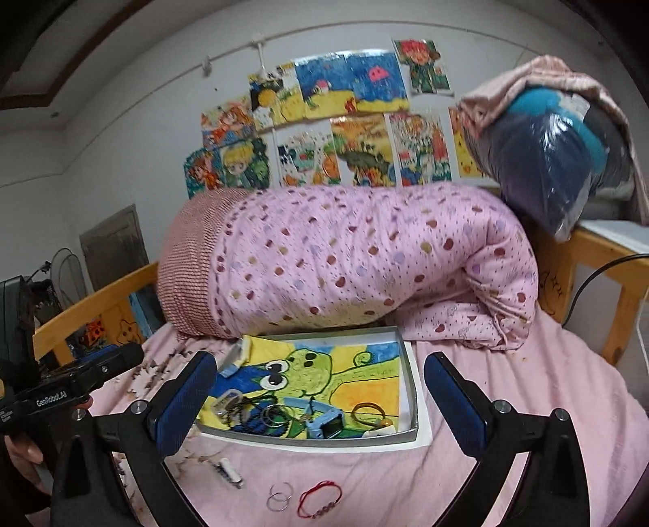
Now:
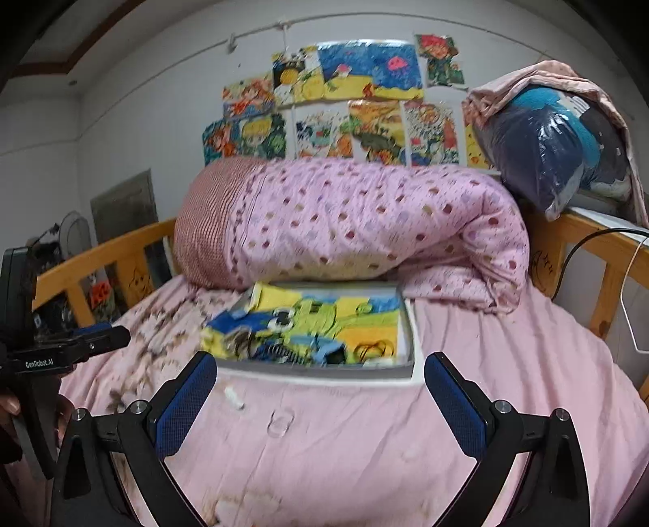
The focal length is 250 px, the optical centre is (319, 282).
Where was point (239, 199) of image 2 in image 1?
[219, 242]
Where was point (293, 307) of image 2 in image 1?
[286, 360]
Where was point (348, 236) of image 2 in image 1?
[338, 283]
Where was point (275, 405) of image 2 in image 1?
[273, 478]
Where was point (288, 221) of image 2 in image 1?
[272, 268]
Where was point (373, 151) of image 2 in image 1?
[361, 170]
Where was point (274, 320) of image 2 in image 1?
[266, 378]
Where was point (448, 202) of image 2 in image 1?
[449, 235]
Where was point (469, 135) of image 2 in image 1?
[459, 143]
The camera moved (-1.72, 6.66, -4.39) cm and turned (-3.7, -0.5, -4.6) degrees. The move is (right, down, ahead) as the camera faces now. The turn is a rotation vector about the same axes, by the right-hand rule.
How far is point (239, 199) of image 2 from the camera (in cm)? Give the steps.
Match in image 1: (219, 242)
Lens distortion: too large to triangulate
Depth by eye ≈ 60.4 cm
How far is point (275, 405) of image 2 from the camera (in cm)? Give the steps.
Match in image 1: (273, 478)
Lens distortion: too large to triangulate
Depth by eye ≈ 30.8 cm
